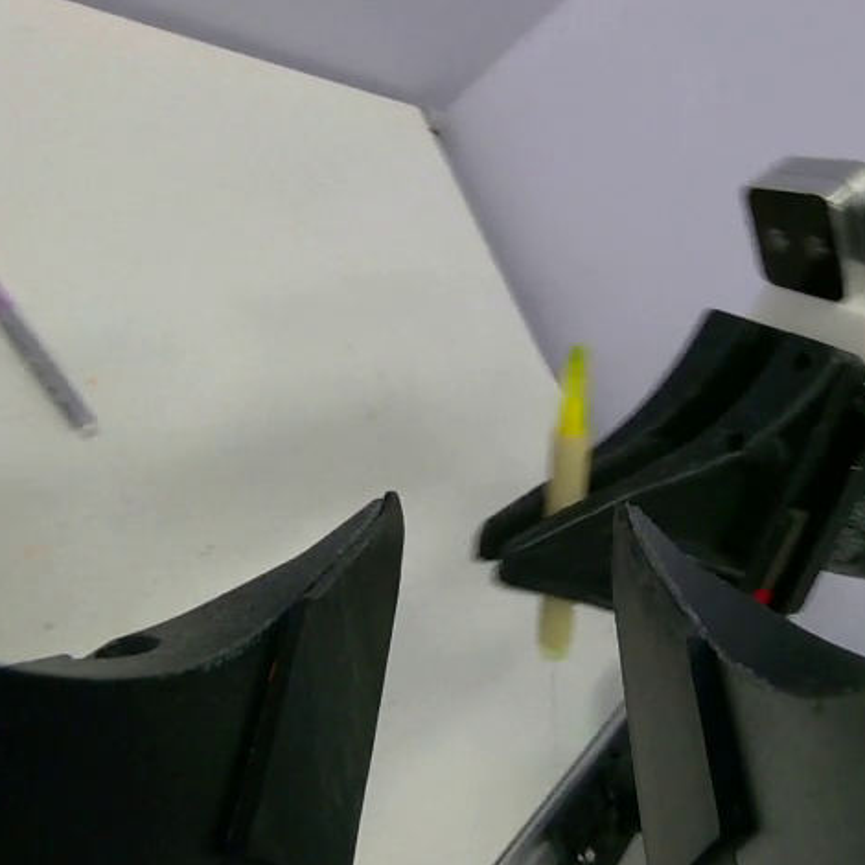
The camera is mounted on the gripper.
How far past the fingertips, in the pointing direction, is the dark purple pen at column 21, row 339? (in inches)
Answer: 8.2 in
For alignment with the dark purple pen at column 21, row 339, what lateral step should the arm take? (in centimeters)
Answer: 28.6 cm left
